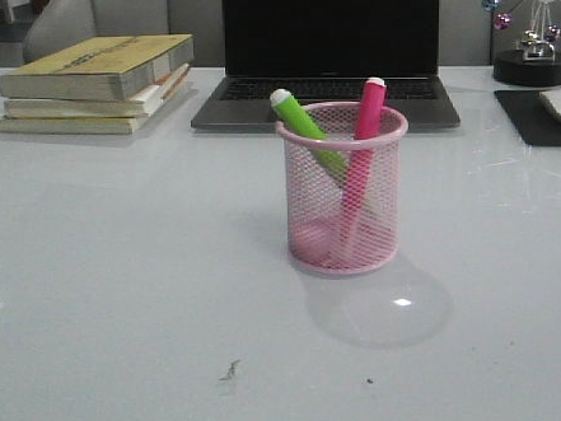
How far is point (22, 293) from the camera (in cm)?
41.7
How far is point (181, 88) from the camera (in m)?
0.852
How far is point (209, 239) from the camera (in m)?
0.484
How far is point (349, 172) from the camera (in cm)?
39.9
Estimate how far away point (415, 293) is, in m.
0.418
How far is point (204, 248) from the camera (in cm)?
47.2
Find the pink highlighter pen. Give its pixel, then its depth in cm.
(370, 115), 44.4 cm
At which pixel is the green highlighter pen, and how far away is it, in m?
(280, 101), 0.420 m
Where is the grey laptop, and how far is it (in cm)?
(312, 13), 86.6 cm
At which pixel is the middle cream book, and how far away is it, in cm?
(140, 104), 69.7 cm
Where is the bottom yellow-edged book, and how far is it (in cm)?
(4, 125), 69.8 cm
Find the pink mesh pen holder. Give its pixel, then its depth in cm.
(342, 197), 40.7 cm
